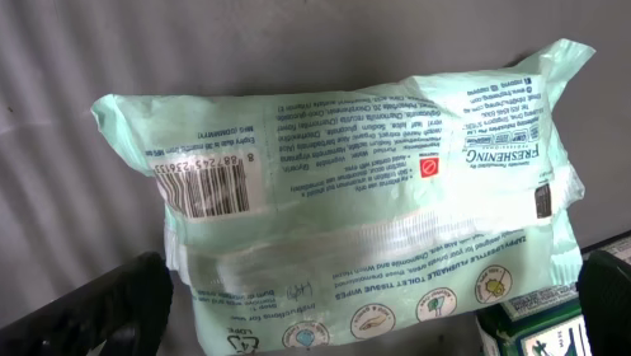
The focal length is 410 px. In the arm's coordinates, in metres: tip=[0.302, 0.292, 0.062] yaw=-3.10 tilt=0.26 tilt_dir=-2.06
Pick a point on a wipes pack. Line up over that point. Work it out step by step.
Wipes pack: pixel (366, 215)
Spot straight below the gripper: (367, 250)
Error right in the image ≈ -0.001 m
Error up in the image ≈ 0.009 m
Image right, in the arm's axes = (cos(yaw), sin(yaw)) = (cos(-3.10), sin(-3.10)) = (-0.999, -0.042)
Image up, in the arm's axes = (-sin(yaw), cos(yaw)) = (0.042, -0.999)
Move = error right * image right + error up * image up = -0.001 * (-0.999, -0.042) + 0.009 * (0.042, -0.999) = (0.001, -0.009) m
Target = tip + move = (0.302, 0.292) + (0.001, -0.009) = (0.303, 0.283) m
Length of the move = sqrt(0.001^2 + (-0.009)^2) = 0.009 m
Lined up before the move (within 0.02 m)? 0.009 < 0.02, so yes
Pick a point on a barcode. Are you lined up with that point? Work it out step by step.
Barcode: pixel (205, 191)
Spot straight below the gripper: (367, 250)
Error right in the image ≈ -0.038 m
Error up in the image ≈ 0.018 m
Image right, in the arm's axes = (cos(yaw), sin(yaw)) = (cos(-3.10), sin(-3.10)) = (-0.999, -0.042)
Image up, in the arm's axes = (-sin(yaw), cos(yaw)) = (0.042, -0.999)
Move = error right * image right + error up * image up = -0.038 * (-0.999, -0.042) + 0.018 * (0.042, -0.999) = (0.039, -0.016) m
Target = tip + move = (0.302, 0.292) + (0.039, -0.016) = (0.341, 0.276) m
Length of the move = sqrt(0.039^2 + (-0.016)^2) = 0.042 m
Lined up (within 0.02 m)? 0.042 >= 0.02, so no
